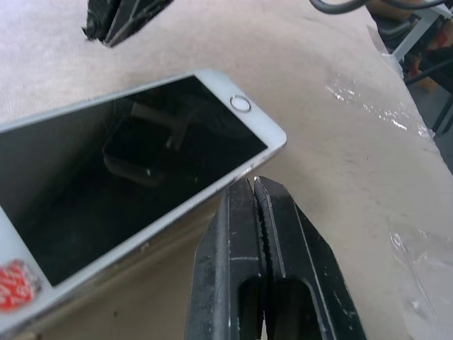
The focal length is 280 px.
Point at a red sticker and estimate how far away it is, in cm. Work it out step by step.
Location: (16, 283)
Edges: (20, 261), (20, 307)
Size in the image = 307 − 261 = 46 px
Actual size ≈ 1.1 cm
Depth = focal length × actual size / size in the image = 280 × 1.1 / 46 = 6.7 cm
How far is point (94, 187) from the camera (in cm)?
8.7
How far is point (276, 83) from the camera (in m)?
0.179
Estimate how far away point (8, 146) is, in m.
0.085
